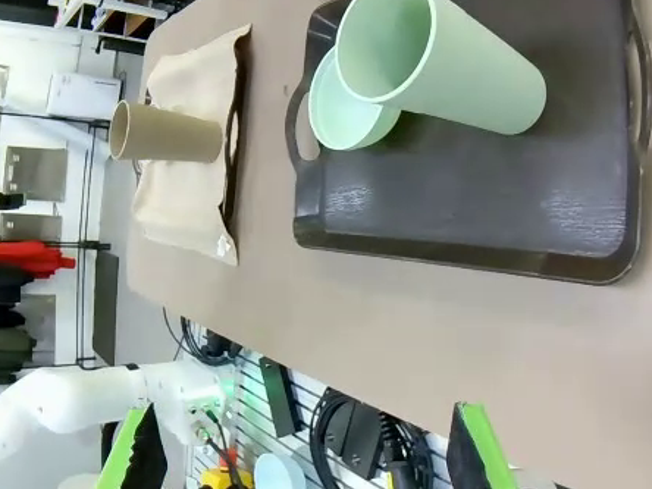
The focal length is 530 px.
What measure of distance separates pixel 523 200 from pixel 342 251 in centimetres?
20.1

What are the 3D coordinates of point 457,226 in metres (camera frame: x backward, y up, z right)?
(-0.466, 0.016, 0.117)

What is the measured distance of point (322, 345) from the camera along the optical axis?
23.90 inches

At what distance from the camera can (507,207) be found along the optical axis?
42.6cm

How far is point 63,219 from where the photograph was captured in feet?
13.276

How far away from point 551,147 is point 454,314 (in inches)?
6.72

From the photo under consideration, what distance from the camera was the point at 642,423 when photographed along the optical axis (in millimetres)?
326

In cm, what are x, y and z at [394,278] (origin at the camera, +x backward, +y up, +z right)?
(-52.6, -3.3, 6.8)

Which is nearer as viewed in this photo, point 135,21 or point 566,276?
point 566,276

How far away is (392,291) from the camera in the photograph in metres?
0.528

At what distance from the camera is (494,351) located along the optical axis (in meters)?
0.434

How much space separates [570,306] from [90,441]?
4.547 meters

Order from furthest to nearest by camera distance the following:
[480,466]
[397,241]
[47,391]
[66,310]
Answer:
[66,310], [47,391], [397,241], [480,466]

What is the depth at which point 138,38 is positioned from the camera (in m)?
3.476

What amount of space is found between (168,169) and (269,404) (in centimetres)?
46.4

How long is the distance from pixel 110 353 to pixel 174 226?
135.91 inches

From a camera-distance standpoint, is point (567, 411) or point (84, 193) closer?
point (567, 411)

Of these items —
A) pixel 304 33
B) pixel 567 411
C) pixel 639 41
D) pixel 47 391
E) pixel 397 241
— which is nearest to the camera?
pixel 639 41

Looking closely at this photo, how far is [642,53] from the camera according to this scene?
305 millimetres

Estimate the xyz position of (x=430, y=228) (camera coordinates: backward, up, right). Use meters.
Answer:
(-0.488, 0.015, 0.097)

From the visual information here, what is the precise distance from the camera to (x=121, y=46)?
3472mm

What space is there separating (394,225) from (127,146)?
0.397 metres
